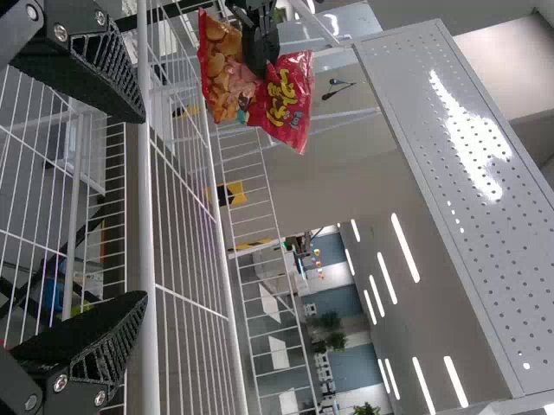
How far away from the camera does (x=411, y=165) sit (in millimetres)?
582

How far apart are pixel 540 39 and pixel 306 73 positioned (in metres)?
2.041

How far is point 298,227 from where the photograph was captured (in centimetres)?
237.3

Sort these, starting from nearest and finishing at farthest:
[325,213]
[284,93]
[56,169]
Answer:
[284,93], [56,169], [325,213]

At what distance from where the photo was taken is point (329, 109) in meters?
1.935

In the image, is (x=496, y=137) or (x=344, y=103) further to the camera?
(x=344, y=103)

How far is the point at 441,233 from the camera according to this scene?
1.718ft

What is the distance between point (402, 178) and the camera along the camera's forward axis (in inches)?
79.80

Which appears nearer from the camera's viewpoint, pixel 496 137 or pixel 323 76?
pixel 496 137

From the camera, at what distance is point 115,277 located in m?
0.591

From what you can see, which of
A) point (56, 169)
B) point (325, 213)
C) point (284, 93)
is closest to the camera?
point (284, 93)

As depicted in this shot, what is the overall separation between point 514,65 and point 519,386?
6.506ft

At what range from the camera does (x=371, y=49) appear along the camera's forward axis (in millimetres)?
709

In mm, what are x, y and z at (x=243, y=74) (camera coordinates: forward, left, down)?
(534, 58, -206)

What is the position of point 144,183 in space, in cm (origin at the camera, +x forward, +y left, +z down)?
(33.5, 13.5, -2.2)

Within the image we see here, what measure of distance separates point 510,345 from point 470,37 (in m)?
2.089

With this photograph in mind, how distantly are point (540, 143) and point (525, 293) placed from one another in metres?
1.956

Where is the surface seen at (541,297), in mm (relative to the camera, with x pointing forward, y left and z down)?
(471, -363, 129)

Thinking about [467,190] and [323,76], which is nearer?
[467,190]

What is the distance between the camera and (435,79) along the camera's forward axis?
653mm

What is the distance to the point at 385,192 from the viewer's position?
2.150 m

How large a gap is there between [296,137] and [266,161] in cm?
128.1

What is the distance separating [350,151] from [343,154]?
0.039 m
